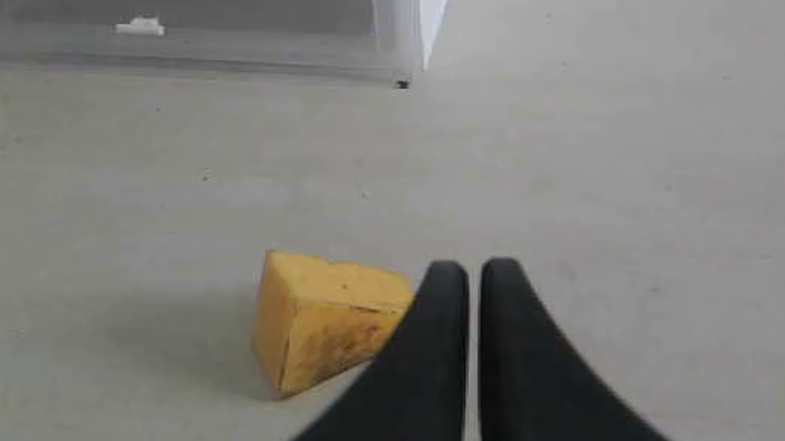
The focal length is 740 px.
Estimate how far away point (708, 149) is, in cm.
41.5
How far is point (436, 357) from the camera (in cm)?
8.6
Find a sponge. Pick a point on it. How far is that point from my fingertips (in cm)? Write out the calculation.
Where the fingertips would meet: at (475, 310), depth ≈ 12.0 cm
Sponge: at (324, 318), depth ≈ 28.5 cm
Forward = object depth - fingertip depth = 28.5 - 12.0 = 16.5 cm
Right of the fingertips ≈ -5.8 cm
Down from the fingertips ≈ 4.7 cm
Distance = √(forward² + right² + down²) = √(16.5² + (-5.8)² + 4.7²) = 18.1 cm
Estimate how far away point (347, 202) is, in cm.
38.8
